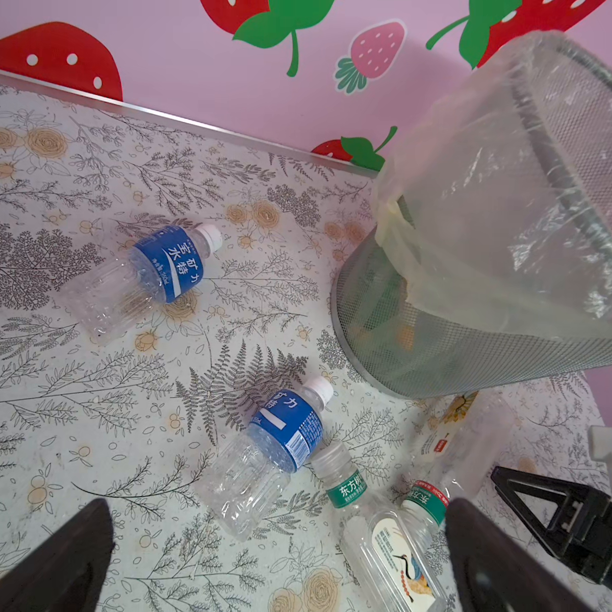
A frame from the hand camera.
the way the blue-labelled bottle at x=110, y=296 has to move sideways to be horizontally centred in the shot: right.
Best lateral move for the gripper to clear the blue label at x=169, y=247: right.
